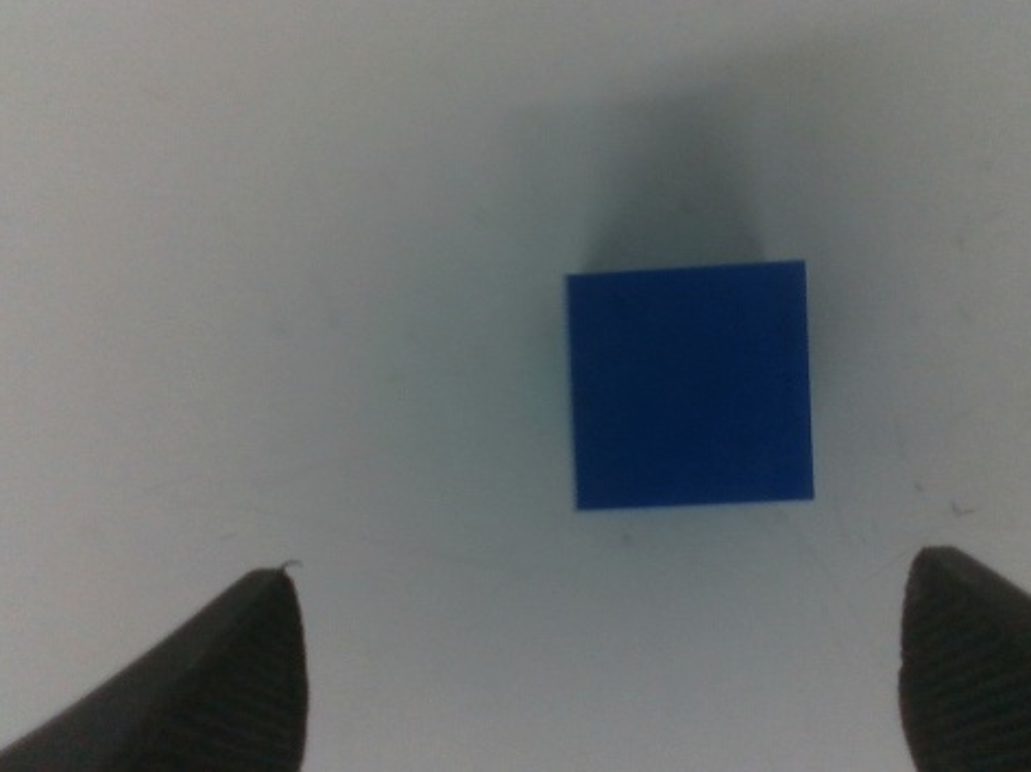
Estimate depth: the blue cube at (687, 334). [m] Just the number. 0.205
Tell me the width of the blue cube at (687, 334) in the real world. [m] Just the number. 0.049
